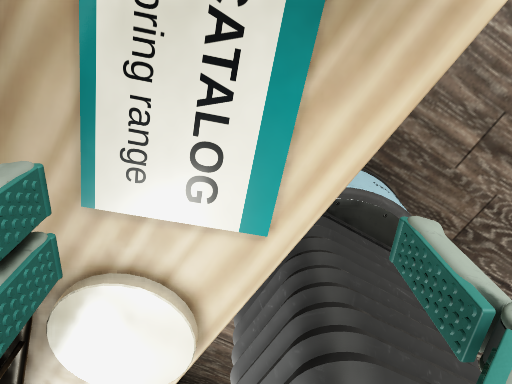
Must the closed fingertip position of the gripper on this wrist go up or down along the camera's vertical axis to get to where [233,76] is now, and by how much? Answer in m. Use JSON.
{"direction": "up", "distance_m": 0.071}

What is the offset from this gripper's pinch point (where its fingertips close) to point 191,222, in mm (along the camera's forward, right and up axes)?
(86, -29, -4)

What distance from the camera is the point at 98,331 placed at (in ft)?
0.802

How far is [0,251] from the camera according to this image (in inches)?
3.87

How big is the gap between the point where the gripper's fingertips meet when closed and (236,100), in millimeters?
82

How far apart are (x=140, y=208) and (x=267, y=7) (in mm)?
127

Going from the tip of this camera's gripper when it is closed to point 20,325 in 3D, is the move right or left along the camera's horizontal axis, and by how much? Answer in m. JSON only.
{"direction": "left", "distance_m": 0.061}

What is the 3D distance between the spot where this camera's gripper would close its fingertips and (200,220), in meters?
0.089

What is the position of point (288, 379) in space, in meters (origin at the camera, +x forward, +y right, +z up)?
(0.490, 0.043, -0.249)

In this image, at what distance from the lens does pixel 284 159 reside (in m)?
0.201

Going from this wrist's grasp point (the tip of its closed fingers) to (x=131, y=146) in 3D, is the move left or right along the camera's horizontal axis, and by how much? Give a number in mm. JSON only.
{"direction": "left", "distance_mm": 57}

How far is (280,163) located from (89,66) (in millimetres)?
108

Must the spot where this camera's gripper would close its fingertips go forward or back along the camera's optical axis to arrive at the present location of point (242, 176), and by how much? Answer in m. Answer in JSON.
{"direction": "forward", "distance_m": 0.074}

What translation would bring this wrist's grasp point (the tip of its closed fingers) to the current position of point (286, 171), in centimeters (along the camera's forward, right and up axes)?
(7.7, 2.7, 2.5)

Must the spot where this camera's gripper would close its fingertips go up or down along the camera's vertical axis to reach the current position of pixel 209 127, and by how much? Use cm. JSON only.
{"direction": "up", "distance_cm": 4.7}

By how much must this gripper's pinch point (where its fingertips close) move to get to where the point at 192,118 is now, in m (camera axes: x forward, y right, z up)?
(0.060, -0.023, 0.052)

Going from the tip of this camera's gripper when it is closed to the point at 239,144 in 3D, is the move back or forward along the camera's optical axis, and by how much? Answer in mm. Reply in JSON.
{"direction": "forward", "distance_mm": 66}

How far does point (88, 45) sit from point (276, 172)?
112 mm

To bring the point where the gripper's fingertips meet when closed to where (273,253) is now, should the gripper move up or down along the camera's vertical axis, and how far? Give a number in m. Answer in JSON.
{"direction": "down", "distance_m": 0.025}

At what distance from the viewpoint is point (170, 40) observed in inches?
6.90
